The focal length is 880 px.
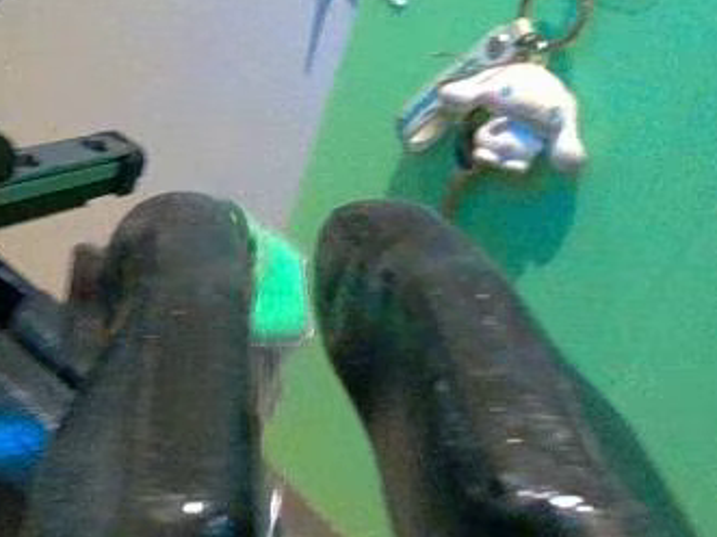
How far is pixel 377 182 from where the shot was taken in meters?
0.381

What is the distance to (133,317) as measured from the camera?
73mm

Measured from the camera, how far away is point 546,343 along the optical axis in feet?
0.249

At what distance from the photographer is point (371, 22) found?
373 millimetres

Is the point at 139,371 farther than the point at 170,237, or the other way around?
the point at 170,237

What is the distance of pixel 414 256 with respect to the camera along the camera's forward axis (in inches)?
3.39

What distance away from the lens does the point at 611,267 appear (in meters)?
0.323

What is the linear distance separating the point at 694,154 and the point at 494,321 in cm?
24.7

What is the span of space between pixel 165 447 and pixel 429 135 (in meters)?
0.299

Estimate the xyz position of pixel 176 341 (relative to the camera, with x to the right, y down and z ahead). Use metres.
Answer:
(-0.014, 0.006, 0.069)

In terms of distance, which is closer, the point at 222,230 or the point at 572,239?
the point at 222,230

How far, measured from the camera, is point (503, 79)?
0.312m

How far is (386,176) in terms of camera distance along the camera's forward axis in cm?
37.8

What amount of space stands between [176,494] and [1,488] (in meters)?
0.054

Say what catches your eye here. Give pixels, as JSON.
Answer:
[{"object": "green tag", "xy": [280, 280]}]

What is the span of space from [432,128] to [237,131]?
135 mm

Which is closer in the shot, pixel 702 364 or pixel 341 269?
pixel 341 269

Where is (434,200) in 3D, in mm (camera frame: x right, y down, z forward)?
(30, -28, 363)
